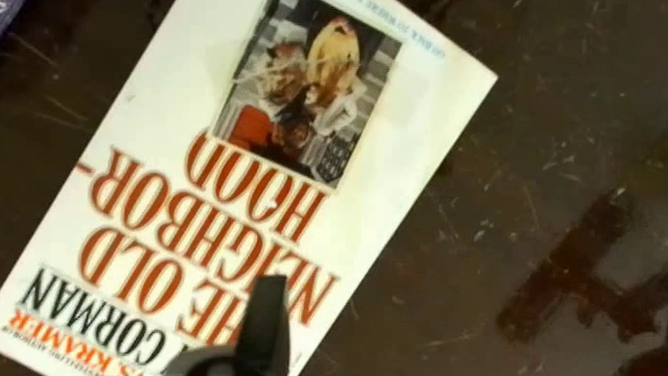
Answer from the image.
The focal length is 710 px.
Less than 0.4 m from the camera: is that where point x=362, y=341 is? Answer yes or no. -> yes
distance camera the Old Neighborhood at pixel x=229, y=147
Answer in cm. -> approx. 26.0 cm
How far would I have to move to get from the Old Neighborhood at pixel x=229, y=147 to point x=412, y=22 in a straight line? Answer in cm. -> approx. 8.0 cm
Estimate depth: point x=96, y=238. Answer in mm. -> approx. 263 mm
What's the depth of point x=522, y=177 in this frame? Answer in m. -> approx. 0.281 m
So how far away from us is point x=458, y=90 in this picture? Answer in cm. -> approx. 26.4 cm
